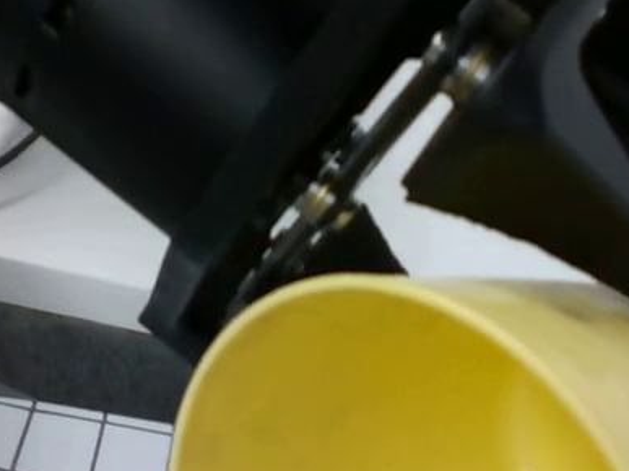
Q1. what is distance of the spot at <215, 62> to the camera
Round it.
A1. 17cm

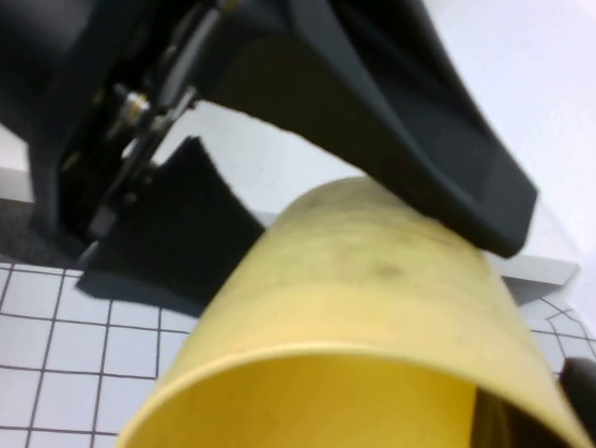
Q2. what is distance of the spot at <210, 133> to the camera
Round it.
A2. 56cm

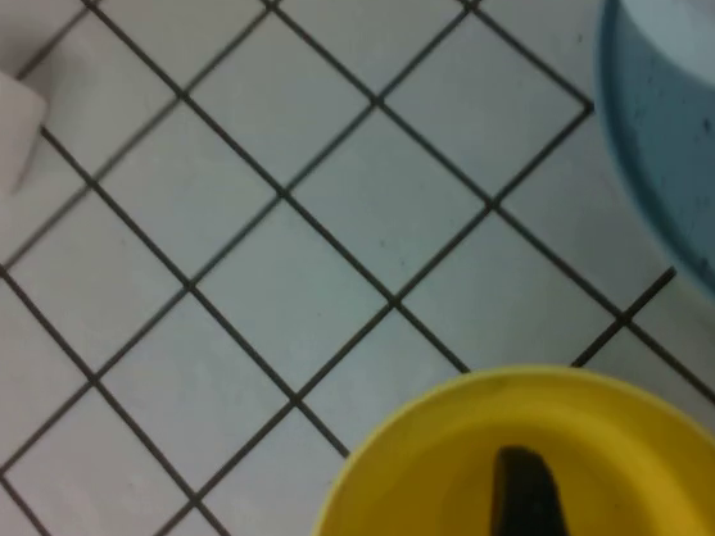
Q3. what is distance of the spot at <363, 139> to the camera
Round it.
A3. 26cm

